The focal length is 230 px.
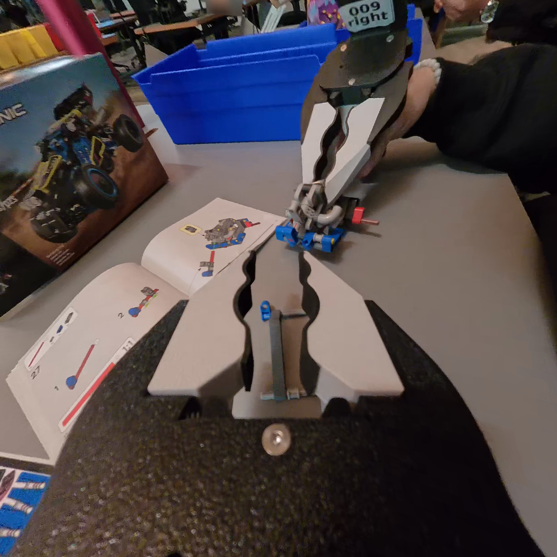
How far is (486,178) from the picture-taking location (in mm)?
262

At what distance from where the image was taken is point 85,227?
0.873 ft

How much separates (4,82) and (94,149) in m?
0.070

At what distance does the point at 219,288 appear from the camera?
101 mm

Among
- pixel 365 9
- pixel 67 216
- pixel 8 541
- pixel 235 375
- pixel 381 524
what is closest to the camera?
pixel 381 524

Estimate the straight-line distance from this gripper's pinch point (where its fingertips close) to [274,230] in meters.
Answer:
0.109

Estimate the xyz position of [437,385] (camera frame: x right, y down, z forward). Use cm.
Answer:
(4.4, 3.0, 6.5)

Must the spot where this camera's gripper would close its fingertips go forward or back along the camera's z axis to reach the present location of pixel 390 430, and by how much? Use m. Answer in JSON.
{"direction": "back", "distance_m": 0.098}

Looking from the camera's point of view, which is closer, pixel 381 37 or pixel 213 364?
pixel 213 364

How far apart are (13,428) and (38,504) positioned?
0.064m

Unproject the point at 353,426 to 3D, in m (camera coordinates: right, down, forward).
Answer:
(0.017, 0.033, 0.052)

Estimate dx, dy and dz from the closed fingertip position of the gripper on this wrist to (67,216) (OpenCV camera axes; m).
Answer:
(-0.224, -0.052, 0.096)

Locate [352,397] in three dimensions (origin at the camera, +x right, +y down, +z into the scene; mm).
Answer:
(20, 32, 63)

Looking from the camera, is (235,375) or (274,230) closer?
(235,375)

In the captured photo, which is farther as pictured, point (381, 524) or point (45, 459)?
point (45, 459)

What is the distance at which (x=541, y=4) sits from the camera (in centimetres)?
53.9

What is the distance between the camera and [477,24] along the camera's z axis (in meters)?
2.774

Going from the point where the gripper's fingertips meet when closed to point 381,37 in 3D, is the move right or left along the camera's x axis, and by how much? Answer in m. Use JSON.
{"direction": "right", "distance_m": 0.088}

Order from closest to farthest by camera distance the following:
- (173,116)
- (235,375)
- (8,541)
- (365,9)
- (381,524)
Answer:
(381,524), (235,375), (8,541), (365,9), (173,116)

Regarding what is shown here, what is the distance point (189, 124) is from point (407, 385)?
0.477 meters

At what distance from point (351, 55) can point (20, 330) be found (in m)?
0.396

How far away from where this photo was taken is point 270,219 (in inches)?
10.58

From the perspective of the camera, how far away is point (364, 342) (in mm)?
77

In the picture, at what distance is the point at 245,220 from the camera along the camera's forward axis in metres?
0.271

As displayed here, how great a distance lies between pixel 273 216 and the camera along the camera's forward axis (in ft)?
0.892

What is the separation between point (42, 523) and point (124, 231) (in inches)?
12.21

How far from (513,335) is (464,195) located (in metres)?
0.162
